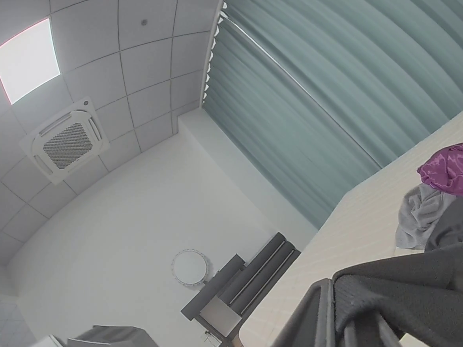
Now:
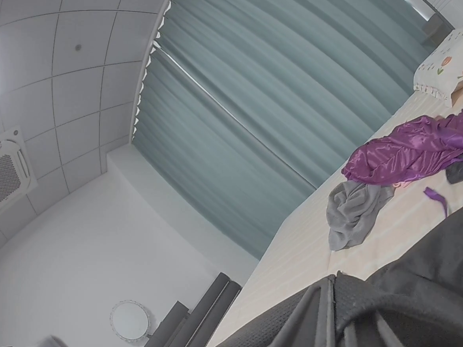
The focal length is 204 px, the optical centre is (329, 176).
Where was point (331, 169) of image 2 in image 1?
[398, 150]
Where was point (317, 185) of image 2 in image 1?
[382, 164]
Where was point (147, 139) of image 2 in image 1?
[217, 104]
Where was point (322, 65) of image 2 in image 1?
[398, 41]
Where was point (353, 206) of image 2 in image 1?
[426, 213]
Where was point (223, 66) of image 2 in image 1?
[293, 37]
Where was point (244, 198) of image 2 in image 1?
[308, 166]
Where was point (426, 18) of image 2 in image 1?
out of view
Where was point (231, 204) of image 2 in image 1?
[294, 170]
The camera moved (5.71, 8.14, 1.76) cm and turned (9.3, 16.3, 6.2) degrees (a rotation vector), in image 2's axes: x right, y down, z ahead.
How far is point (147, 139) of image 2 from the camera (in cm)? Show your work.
In image 1: (217, 104)
Lens distortion: too large to triangulate
Depth ≈ 224.6 cm
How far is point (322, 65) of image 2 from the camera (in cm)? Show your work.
In image 1: (398, 41)
Lens distortion: too large to triangulate
Depth ≈ 148.2 cm
